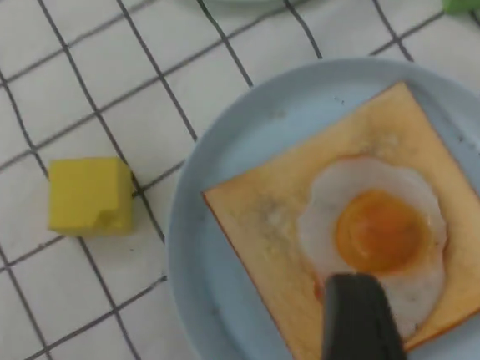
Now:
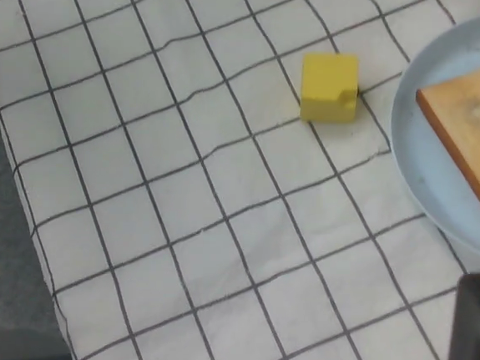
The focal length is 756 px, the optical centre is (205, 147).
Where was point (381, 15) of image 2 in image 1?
[161, 75]
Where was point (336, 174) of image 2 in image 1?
[114, 309]
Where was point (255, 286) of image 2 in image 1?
out of view
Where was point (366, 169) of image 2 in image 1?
[149, 300]
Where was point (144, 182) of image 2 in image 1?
out of view
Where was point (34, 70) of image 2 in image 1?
out of view
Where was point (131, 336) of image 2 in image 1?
out of view
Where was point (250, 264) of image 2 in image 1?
out of view
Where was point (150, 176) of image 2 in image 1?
out of view
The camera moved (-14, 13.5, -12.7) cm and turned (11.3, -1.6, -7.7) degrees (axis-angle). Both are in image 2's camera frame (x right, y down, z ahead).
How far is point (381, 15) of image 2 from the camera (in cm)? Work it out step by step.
Same point in image 1: (161, 75)
Lens distortion: small
Corrected for the turn = (161, 75) rotated by (-11.3, 1.6, 7.7) degrees = (182, 220)
Disparity in y = 220 − 15 = 205 px
Pixels from centre = 220 − 147 = 73 px
Depth = (focal length × move down − pixels from centre × move ahead) / disparity = (756 × 13.5 − 73 × (-12.7)) / 205 = (10206 − (-927.1)) / 205 = 11133.1 / 205 = 54.3 cm
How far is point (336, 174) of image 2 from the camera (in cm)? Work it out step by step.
Same point in image 1: (114, 309)
Lens distortion: small
Corrected for the turn = (114, 309) rotated by (-11.3, 1.6, 7.7) degrees = (98, 459)
Disparity in y = 459 − 174 = 285 px
Pixels from centre = 459 − 147 = 312 px
Depth = (focal length × move down − pixels from centre × move ahead) / disparity = (756 × 13.5 − 312 × (-12.7)) / 285 = (10206 − (-3962.4)) / 285 = 14168.4 / 285 = 49.7 cm
